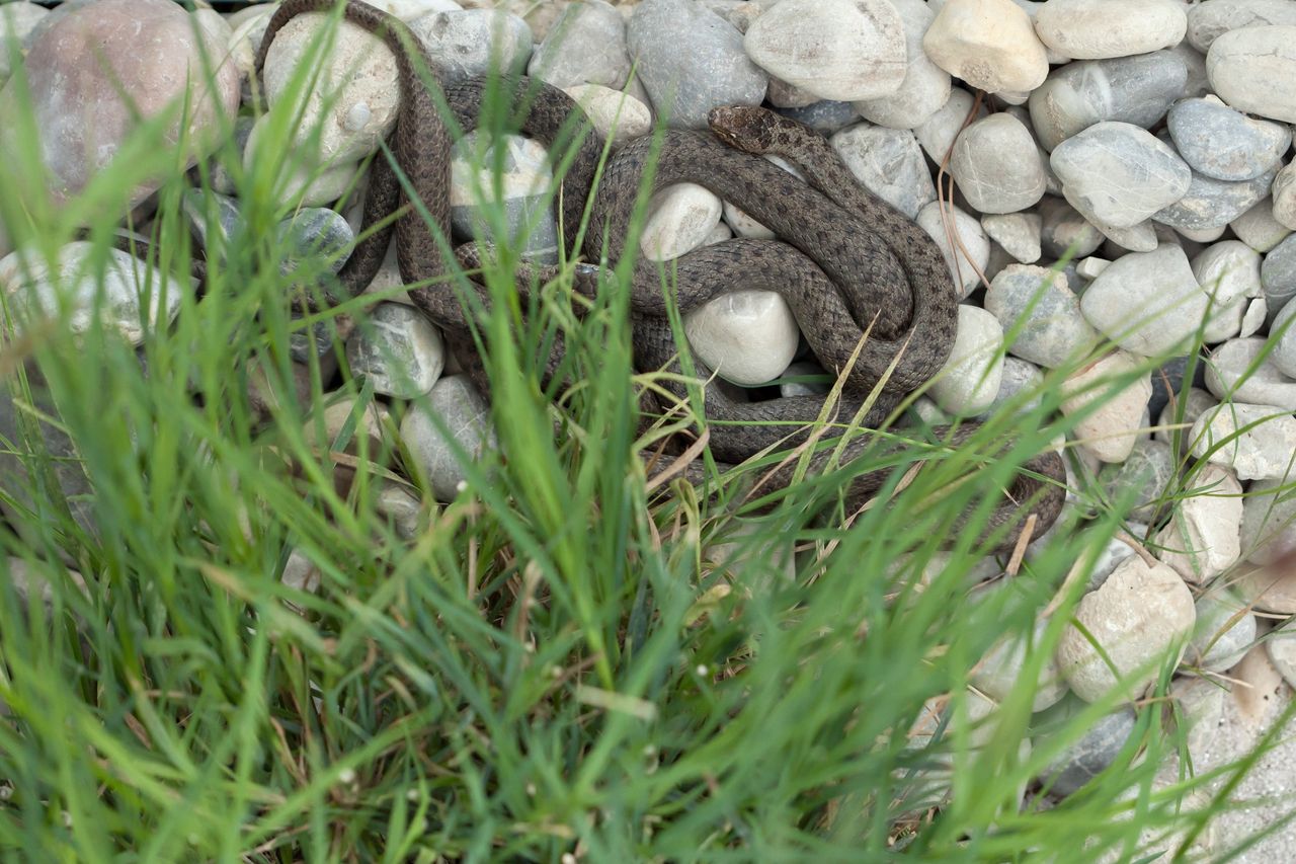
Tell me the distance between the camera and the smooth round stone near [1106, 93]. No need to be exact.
Approximately 0.60 metres
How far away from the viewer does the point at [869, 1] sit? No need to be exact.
Approximately 0.59 metres
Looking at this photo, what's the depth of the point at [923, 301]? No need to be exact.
Approximately 0.62 metres
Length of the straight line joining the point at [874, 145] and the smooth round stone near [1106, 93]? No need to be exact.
Approximately 0.09 metres
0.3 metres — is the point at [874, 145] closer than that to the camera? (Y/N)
N
